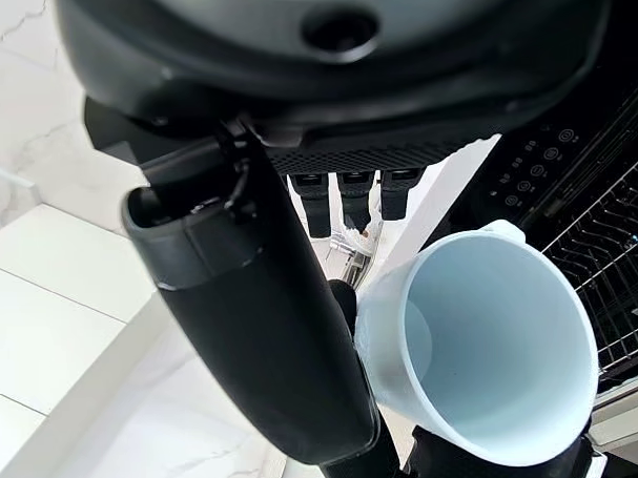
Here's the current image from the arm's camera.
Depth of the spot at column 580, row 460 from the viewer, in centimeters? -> 13.5 cm
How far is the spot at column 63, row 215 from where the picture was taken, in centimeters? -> 122.5 cm
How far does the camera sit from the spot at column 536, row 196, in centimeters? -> 45.2 cm
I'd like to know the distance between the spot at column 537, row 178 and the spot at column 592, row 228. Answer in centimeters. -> 14.9 cm
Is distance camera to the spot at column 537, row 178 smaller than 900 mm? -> yes
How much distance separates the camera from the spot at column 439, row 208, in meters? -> 0.476 m
